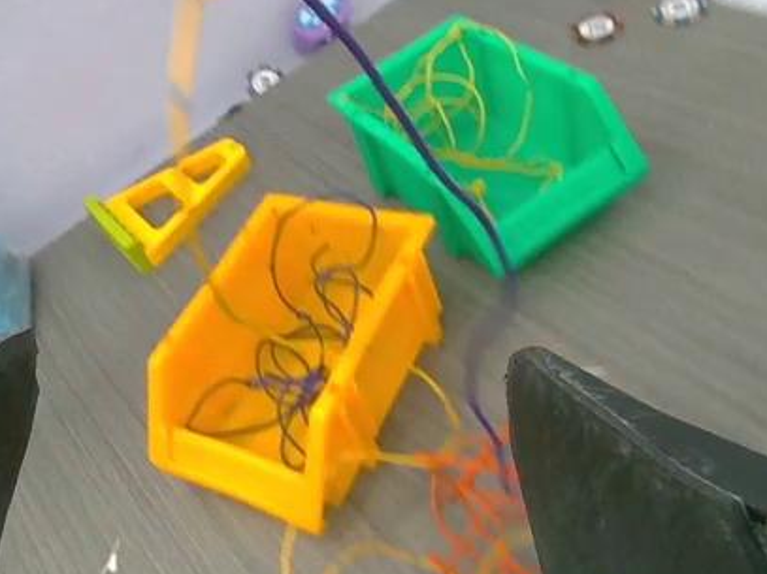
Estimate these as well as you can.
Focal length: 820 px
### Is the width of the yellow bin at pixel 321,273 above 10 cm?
Yes

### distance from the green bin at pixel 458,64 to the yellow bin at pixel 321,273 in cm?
19.6 cm

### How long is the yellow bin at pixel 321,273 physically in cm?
18.6 cm

